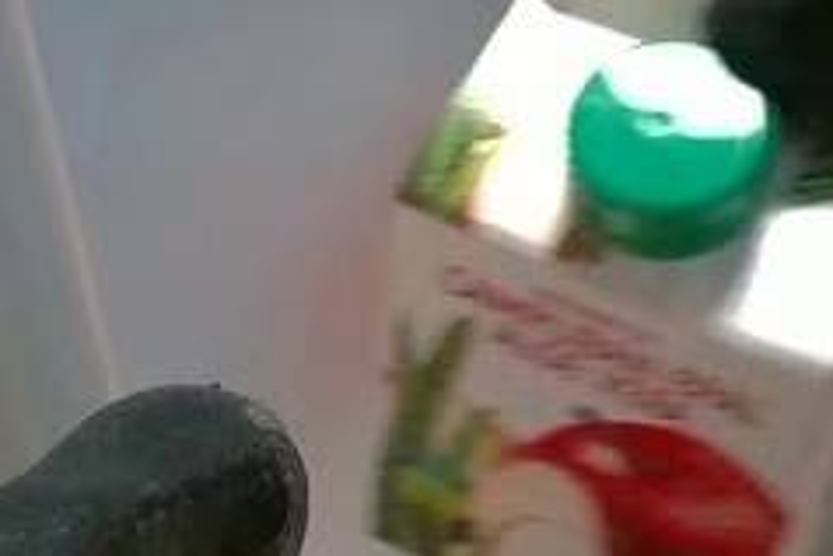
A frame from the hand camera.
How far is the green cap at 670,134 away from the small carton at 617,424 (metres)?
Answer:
About 0.045 metres
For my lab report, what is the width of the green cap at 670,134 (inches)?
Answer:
About 1.1 inches
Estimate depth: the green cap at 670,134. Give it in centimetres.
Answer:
About 19.4 centimetres
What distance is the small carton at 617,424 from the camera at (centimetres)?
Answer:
About 21.1 centimetres
